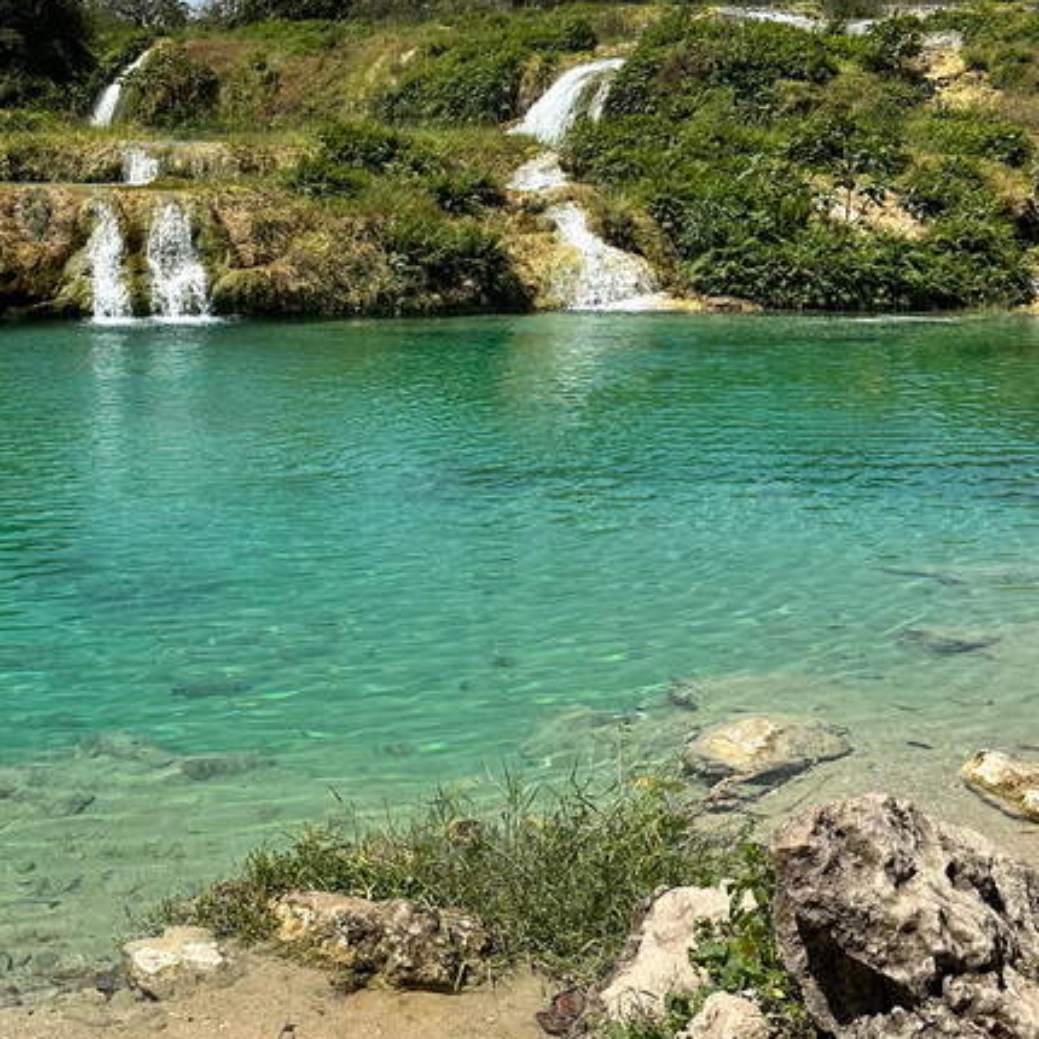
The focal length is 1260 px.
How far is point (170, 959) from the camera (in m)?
4.59
